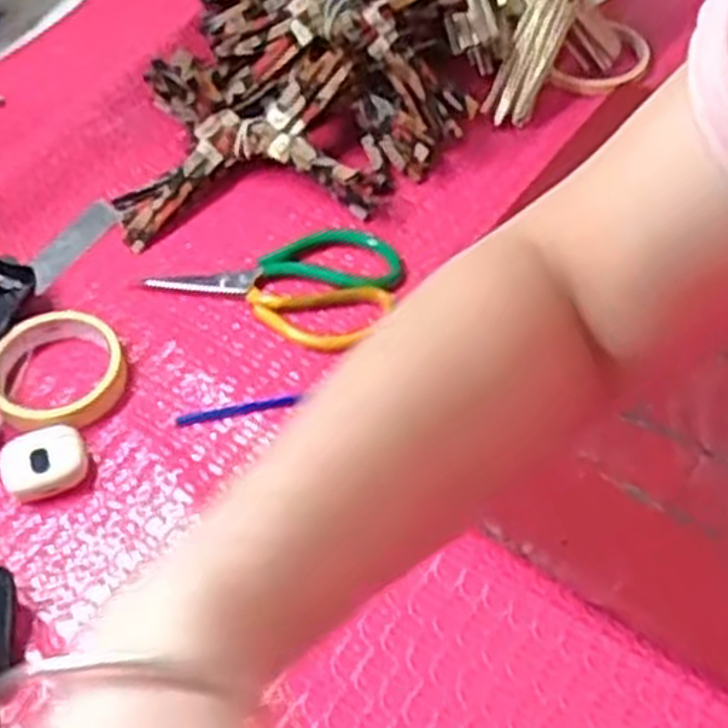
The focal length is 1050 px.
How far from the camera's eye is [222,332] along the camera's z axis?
0.747m

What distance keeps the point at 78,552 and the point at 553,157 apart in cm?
44.5

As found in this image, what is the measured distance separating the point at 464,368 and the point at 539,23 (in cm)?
59.3

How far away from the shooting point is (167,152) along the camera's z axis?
2.749 feet

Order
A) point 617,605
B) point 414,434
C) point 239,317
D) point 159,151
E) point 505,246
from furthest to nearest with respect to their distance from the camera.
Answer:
point 159,151 > point 239,317 > point 617,605 > point 505,246 > point 414,434

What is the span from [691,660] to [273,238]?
0.420 m

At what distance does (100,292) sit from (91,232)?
67 mm

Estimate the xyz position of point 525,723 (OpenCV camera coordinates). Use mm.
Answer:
(87, 194, 564)

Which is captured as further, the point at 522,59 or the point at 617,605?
the point at 522,59

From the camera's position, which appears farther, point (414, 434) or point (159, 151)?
point (159, 151)

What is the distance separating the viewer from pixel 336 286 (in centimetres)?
75.9

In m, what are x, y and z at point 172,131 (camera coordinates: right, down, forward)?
(-0.153, -0.186, 0.845)

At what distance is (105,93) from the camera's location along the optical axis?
85.4 centimetres

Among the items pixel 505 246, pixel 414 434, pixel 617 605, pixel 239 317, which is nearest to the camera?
pixel 414 434

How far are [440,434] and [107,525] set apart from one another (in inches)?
17.25

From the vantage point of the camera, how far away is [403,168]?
81.0 centimetres

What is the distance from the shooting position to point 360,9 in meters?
0.768

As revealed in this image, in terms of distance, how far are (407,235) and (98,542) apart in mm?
313

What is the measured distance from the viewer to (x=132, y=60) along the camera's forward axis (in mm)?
875

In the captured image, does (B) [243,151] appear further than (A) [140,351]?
Yes

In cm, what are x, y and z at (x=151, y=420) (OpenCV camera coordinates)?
(-14.2, 3.8, 70.3)

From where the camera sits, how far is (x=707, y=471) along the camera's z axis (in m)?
0.622

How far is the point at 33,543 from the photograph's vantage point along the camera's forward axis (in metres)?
0.657
